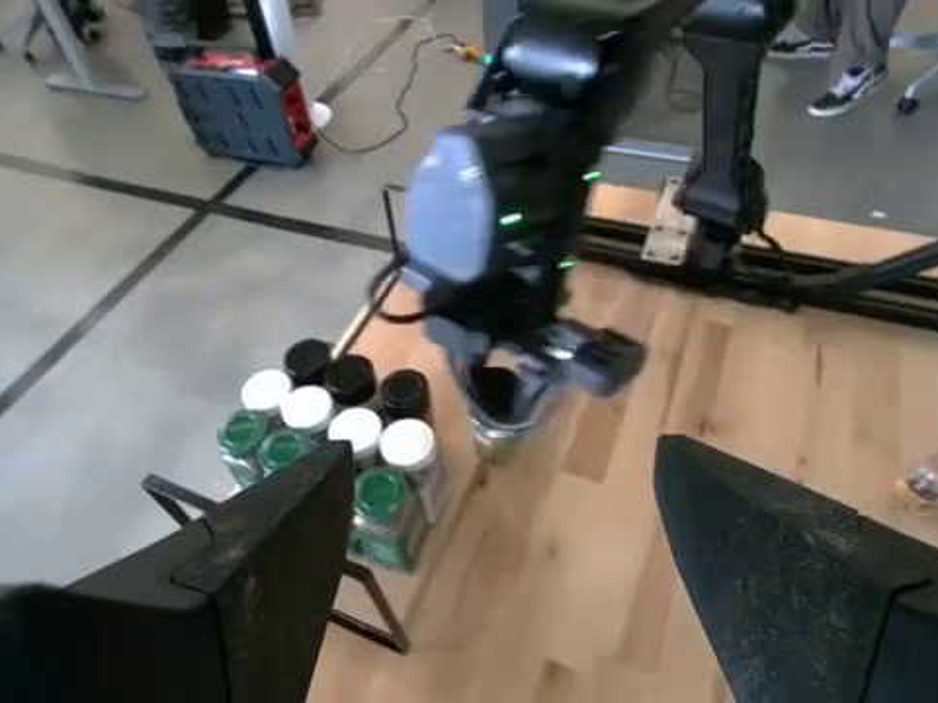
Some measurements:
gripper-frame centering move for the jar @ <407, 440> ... left: 1.5 in, down: 7.3 in
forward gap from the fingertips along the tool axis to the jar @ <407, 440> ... 14.5 in
